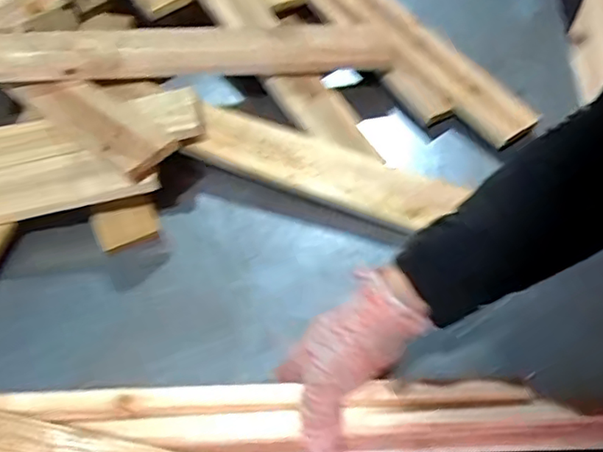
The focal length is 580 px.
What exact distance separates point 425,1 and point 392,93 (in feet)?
0.570

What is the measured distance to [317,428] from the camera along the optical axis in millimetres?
409

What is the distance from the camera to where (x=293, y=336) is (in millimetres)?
540

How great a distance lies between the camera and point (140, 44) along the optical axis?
64.1 cm

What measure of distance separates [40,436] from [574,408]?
1.152ft

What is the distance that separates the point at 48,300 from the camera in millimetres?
562

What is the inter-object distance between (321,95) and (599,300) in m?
0.351

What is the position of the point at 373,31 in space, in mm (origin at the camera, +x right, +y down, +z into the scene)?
(86, -234, 691)

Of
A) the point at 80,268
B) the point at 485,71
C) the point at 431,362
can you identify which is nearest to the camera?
the point at 431,362

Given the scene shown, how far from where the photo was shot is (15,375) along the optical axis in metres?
0.518

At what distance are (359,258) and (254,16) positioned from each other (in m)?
0.445

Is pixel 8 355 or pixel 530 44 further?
pixel 530 44

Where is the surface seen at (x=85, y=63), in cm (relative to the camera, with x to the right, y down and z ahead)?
(-24.3, -18.2, 63.3)

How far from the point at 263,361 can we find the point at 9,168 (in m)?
0.338

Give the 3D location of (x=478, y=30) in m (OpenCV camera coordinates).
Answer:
(0.221, -0.245, 0.729)

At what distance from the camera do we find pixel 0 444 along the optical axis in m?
0.331

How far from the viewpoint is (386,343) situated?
42.5 centimetres

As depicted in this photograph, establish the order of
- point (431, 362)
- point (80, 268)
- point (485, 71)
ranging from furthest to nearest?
point (485, 71) → point (80, 268) → point (431, 362)

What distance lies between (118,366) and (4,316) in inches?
5.16

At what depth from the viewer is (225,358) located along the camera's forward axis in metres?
0.530

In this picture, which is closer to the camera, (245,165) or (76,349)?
(76,349)

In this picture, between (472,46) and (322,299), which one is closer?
(322,299)

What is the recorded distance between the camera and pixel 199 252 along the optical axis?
1.959ft
